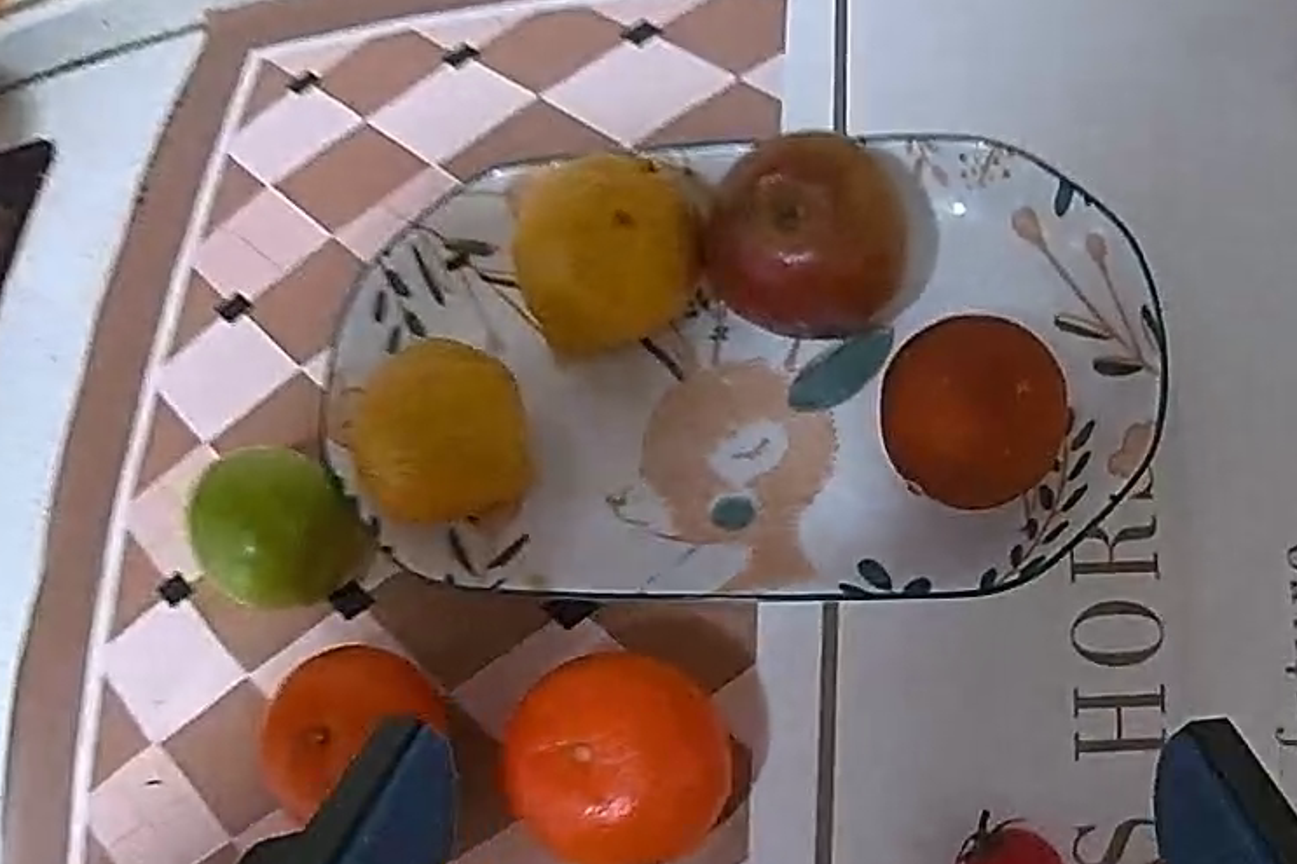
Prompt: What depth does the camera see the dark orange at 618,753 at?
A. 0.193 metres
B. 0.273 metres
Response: B. 0.273 metres

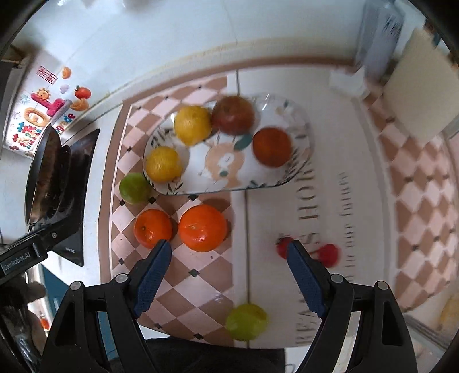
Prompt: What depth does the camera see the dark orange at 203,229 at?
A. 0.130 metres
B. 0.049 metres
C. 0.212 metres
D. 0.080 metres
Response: C. 0.212 metres

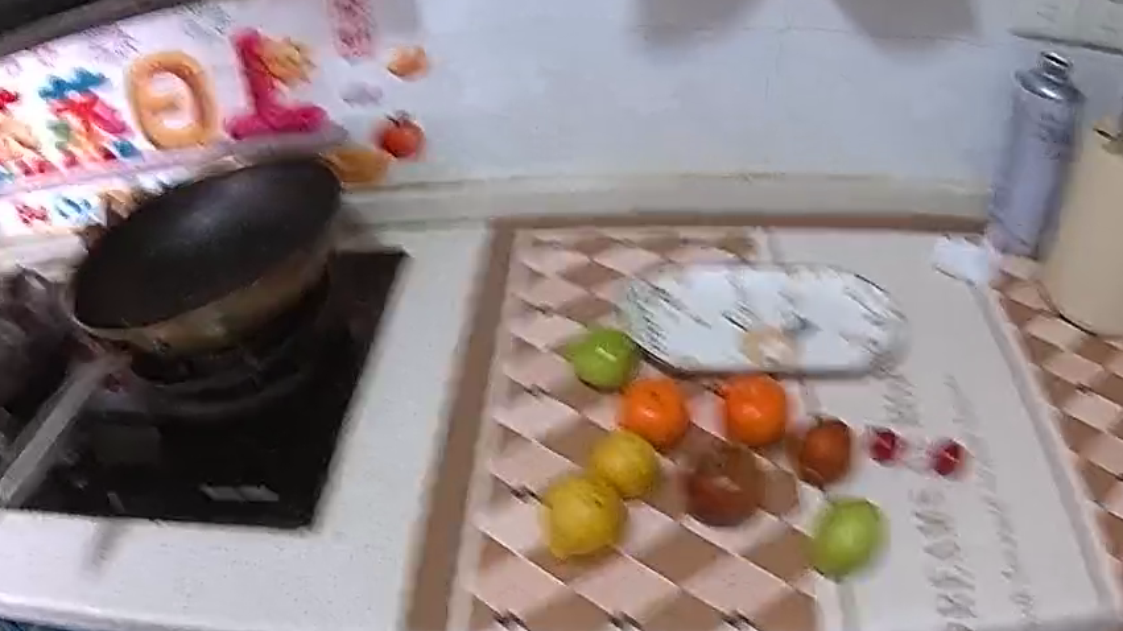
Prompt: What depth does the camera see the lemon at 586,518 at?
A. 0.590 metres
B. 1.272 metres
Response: A. 0.590 metres

